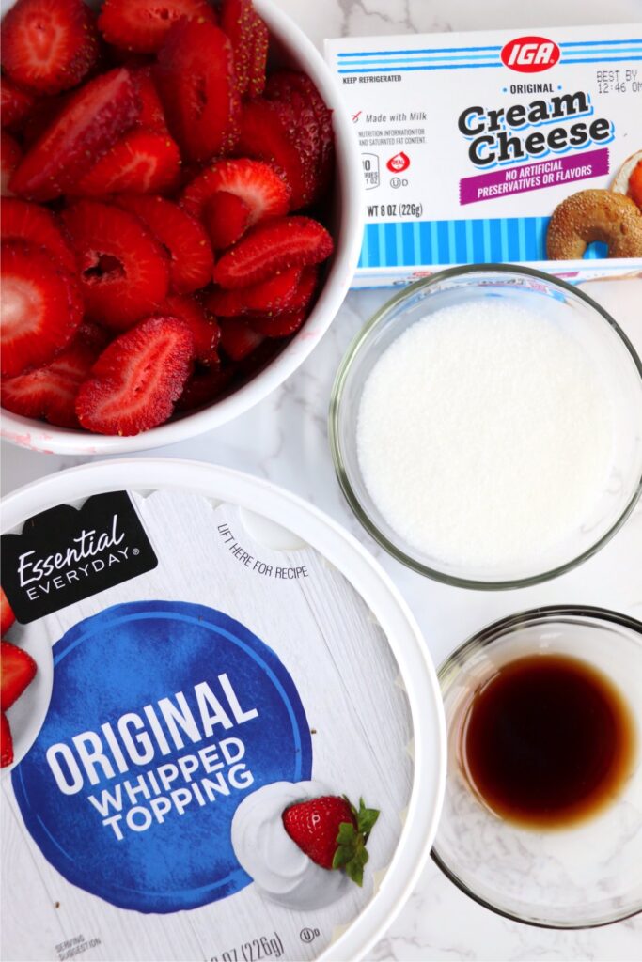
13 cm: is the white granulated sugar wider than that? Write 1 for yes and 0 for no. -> 0
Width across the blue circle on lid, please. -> 7.7 cm
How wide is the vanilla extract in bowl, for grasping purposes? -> 4.9 cm
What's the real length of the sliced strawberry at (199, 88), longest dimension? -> 3.0 cm
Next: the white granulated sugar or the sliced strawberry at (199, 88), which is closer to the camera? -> The sliced strawberry
